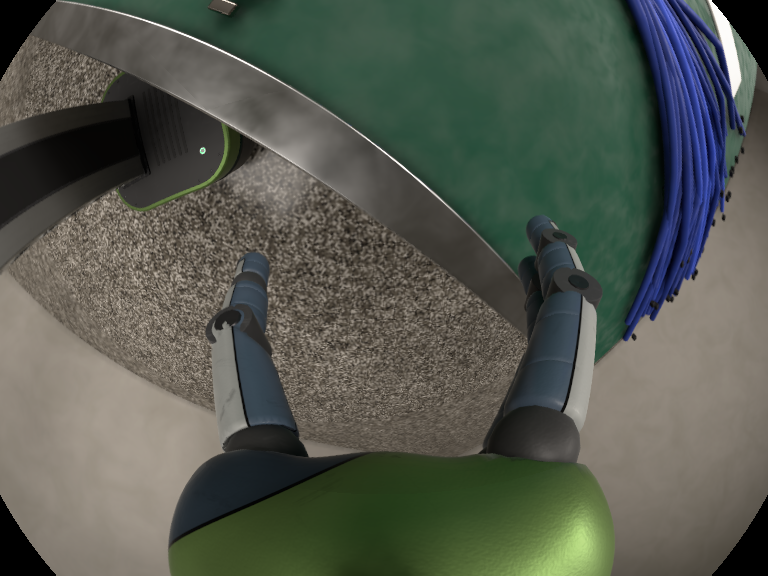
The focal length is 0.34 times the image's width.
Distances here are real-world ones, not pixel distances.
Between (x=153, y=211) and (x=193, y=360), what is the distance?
0.972 metres

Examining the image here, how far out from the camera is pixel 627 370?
1946mm

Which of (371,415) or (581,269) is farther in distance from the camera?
(371,415)

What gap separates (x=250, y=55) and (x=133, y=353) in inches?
82.33

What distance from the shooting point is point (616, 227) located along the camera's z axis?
26.4 cm

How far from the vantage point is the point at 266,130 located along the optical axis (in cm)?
15.3

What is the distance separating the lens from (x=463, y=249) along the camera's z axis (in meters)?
0.239

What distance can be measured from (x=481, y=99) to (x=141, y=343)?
201.3 centimetres

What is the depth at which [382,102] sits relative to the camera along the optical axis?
6.46 inches

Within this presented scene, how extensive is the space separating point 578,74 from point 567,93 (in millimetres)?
31

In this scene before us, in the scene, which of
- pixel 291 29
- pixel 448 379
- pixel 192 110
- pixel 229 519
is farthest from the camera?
pixel 448 379

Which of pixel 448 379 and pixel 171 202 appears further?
pixel 448 379

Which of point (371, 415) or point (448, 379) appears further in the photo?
point (371, 415)

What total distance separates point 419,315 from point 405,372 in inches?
19.34

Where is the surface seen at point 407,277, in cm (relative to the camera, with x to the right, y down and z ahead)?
(10.6, -4.7, 117.9)

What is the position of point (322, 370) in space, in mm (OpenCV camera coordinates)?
(-367, 493, 1489)

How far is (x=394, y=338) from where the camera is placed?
4.610 feet

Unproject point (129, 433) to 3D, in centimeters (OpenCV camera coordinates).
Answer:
(-179.8, 102.8, 101.5)

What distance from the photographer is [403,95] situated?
0.532ft

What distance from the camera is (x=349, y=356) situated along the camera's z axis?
4.733 ft

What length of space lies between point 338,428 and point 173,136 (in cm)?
223.5

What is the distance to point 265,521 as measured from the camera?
0.023 m

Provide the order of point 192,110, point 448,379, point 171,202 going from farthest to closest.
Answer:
point 448,379, point 171,202, point 192,110
